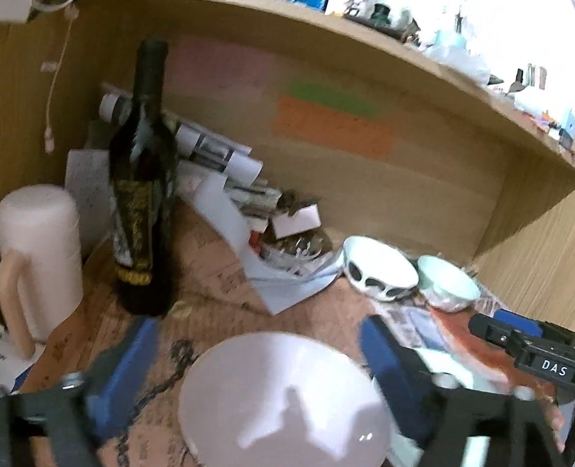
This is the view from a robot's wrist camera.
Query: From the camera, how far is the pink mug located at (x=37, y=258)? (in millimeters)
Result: 177
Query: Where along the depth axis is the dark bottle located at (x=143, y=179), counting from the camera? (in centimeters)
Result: 24.6
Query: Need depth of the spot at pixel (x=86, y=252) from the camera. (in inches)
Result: 12.3
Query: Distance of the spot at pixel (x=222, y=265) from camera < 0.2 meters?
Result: no
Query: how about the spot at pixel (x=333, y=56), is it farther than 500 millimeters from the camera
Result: no
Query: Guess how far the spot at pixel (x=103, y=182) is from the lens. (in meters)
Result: 0.302
